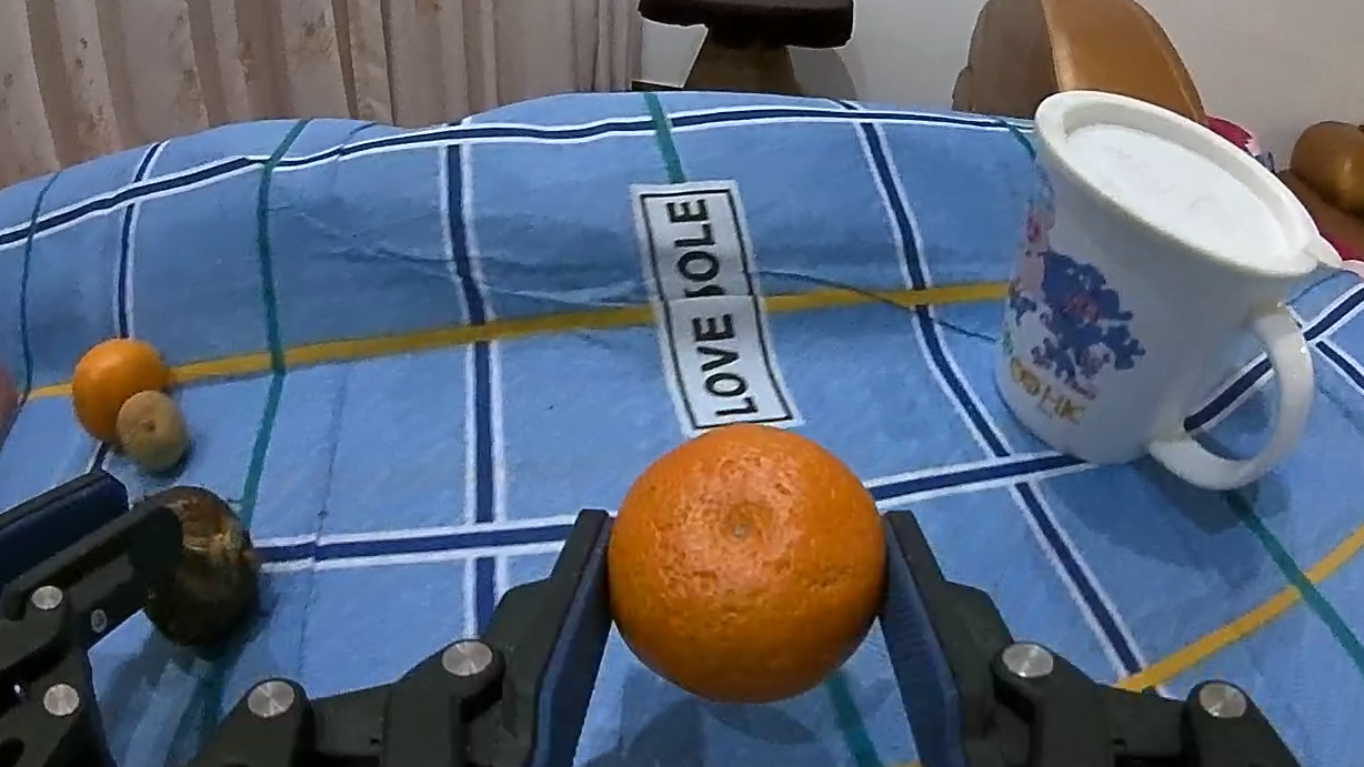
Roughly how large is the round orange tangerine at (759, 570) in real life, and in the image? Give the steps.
Real size ≈ 4.4 cm
Endpoints: (620, 505), (872, 624)
Size in pixels = √((872 - 620)² + (624 - 505)²) = 279 px
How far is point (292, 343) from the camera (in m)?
0.202
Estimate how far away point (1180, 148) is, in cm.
19.2
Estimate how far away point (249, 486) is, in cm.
16.5
